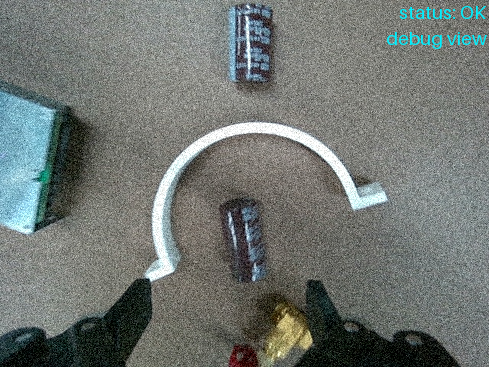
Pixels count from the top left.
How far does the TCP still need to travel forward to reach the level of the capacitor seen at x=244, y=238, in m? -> 0.063
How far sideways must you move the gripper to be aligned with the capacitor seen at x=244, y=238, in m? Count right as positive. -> +0.009
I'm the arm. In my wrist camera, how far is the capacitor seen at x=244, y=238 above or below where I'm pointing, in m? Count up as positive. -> +0.017
